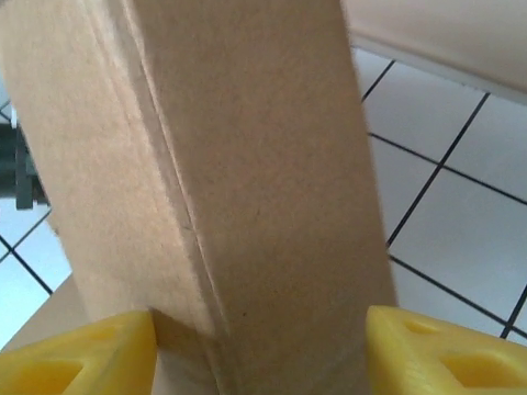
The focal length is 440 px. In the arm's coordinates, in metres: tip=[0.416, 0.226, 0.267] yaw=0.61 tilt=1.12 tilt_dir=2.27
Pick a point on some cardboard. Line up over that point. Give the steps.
Cardboard: pixel (172, 56)
Where the gripper would land: (258, 331)
Offset right in the picture: about -0.005 m
Offset up in the picture: about 0.030 m
Picture right, in the arm's axes = (cos(yaw), sin(yaw)) = (cos(0.61), sin(0.61)) = (0.820, 0.573)
Picture up, in the arm's axes = (-sin(yaw), cos(yaw)) = (-0.573, 0.820)
Move = offset right * picture right + offset up * picture up = -0.005 * (0.820, 0.573) + 0.030 * (-0.573, 0.820) = (-0.021, 0.022) m
Goal = tip + move = (0.416, 0.226) + (-0.021, 0.022) = (0.395, 0.248) m
Distance to move = sqrt((-0.021)^2 + 0.022^2) = 0.030 m
Lined up before the move (within 0.02 m)? 0.030 >= 0.02, so no
